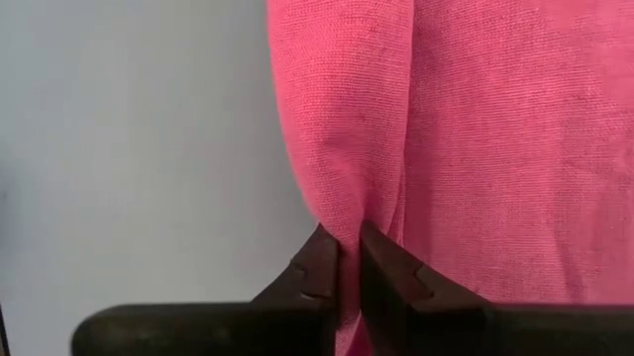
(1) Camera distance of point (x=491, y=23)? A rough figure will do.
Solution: Point (x=491, y=23) sits about 11 cm away.
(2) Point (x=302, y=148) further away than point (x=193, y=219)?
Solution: No.
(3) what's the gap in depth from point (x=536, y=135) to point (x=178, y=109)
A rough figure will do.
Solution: I'd say 2 cm.
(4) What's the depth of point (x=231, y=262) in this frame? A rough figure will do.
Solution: 14 cm.
